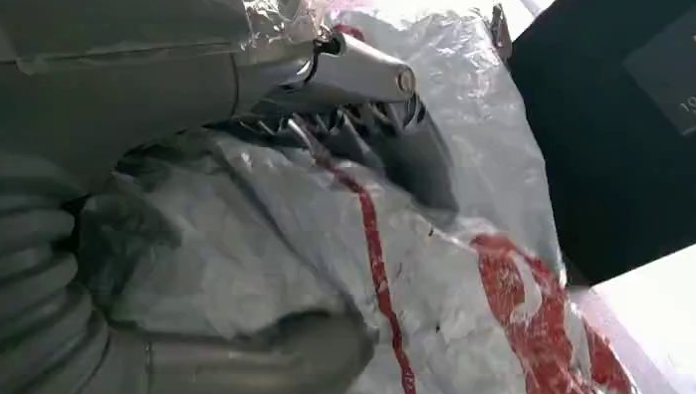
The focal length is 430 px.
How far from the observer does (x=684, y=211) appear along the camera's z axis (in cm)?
22.8

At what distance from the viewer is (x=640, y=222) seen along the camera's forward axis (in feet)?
0.80

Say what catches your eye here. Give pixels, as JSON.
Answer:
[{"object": "parcel", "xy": [460, 288]}]

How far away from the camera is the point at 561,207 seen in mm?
272

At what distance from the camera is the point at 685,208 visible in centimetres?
22.7
